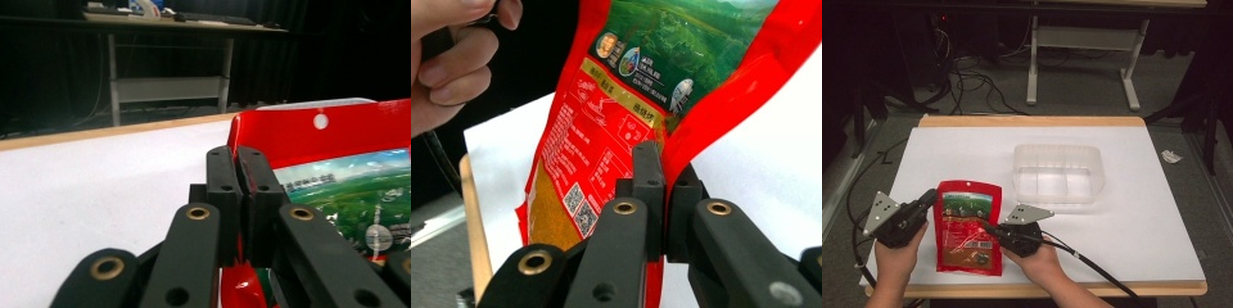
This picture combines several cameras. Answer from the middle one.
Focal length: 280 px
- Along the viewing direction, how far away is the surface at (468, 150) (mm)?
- 316 mm.
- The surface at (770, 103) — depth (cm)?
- 26.2 cm.
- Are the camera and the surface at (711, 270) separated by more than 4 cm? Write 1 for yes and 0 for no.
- 1
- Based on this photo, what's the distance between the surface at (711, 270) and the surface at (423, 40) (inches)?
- 7.5 in.
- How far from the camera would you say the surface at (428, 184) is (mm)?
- 1231 mm.
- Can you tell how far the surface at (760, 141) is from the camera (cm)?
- 22.7 cm.
